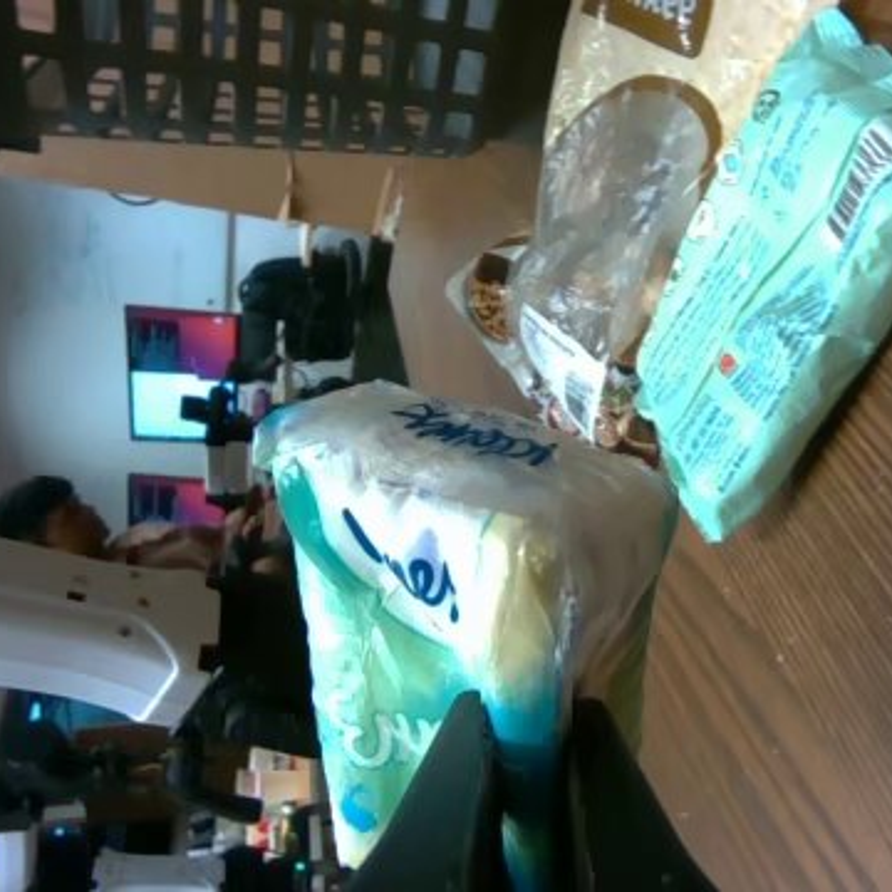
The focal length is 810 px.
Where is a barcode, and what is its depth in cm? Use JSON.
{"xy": [878, 152], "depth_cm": 17.6}
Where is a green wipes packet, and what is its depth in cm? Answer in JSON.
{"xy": [841, 187], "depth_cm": 19.0}
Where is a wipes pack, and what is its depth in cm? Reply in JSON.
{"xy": [481, 533], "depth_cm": 8.6}
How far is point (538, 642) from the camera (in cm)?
8.3
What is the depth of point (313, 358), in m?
3.582
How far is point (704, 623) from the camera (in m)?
0.272
